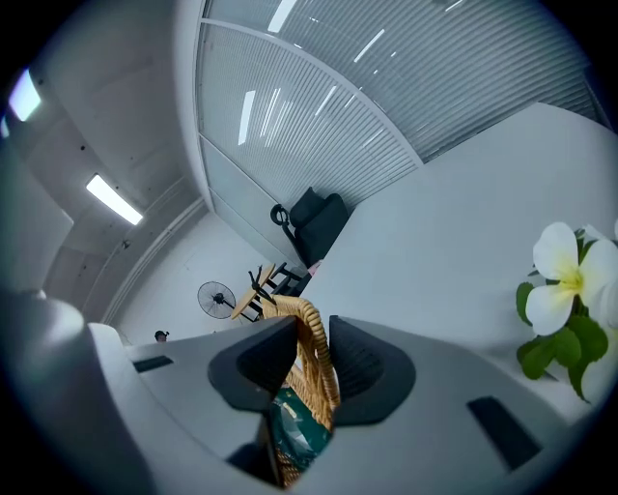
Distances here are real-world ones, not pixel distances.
- the point at (305, 193) ↔ the point at (204, 231) distance: 294.4 cm
- true distance the point at (336, 109) to the point at (301, 150): 31.9 cm
- farther of the point at (204, 231) and the point at (301, 150): the point at (204, 231)
- the point at (305, 193) distance from lens: 96.7 cm
